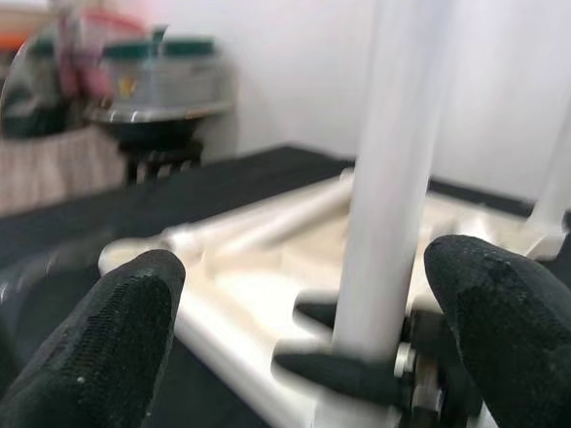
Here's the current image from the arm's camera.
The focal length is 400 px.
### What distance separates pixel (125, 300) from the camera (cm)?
From where the picture was taken, pixel (125, 300) is about 7.3 cm away.

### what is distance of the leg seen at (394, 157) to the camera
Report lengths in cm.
Judging by eye, the leg seen at (394, 157) is 16.3 cm from the camera.

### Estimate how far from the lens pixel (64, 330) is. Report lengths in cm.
The camera's distance to pixel (64, 330) comes out to 6.6 cm.

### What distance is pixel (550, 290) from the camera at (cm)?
The estimated depth of pixel (550, 290) from the camera is 7.0 cm.

